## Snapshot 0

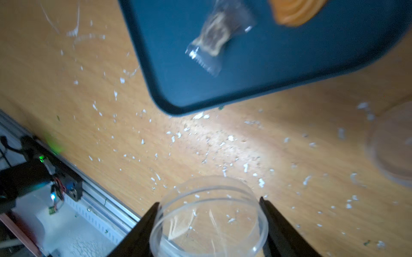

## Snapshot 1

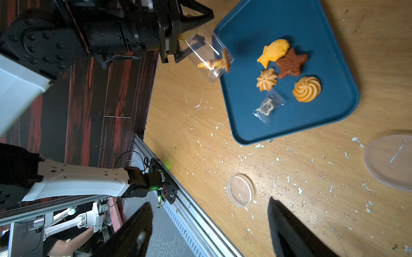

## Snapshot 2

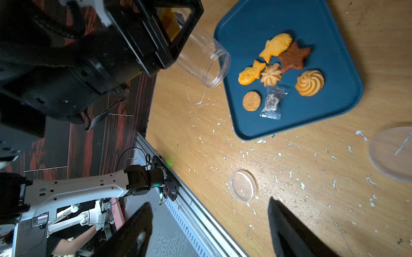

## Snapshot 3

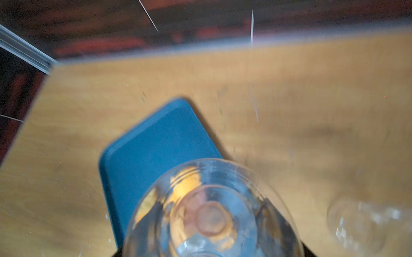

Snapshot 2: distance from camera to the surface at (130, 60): 16 cm.
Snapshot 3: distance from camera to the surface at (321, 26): 31 cm.
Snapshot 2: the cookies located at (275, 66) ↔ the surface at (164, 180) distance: 49 cm.
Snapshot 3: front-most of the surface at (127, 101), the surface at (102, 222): The surface at (102, 222).
